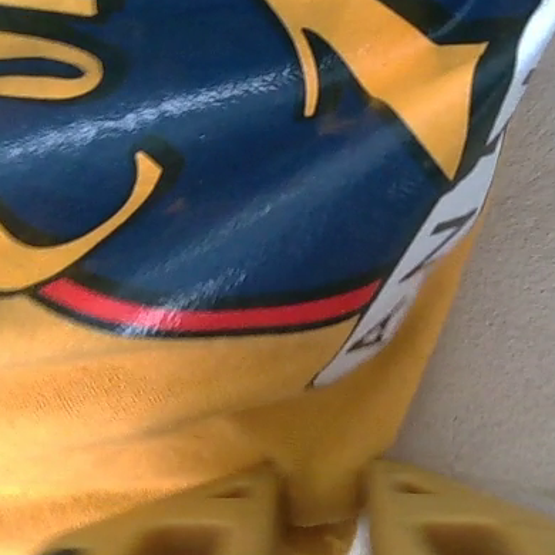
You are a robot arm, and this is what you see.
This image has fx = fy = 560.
Operator: Am I to the right of the fabric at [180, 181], meaning I should slide left? Answer yes or no.
Robot: Yes.
